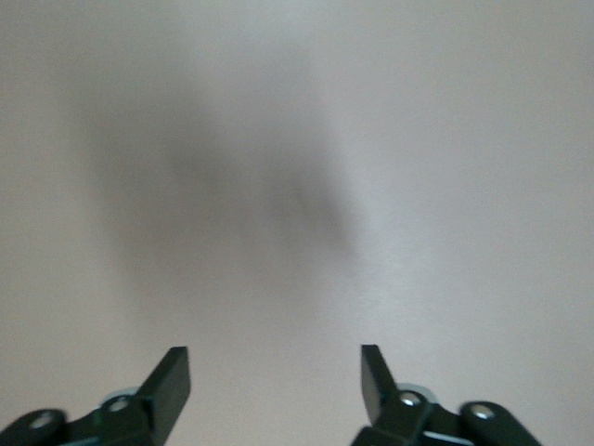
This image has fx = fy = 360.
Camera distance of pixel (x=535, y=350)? 34.7 centimetres
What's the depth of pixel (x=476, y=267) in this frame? 34.6 centimetres
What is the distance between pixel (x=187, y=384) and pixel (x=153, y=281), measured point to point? 25.3 centimetres
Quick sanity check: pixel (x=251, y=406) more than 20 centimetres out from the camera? yes
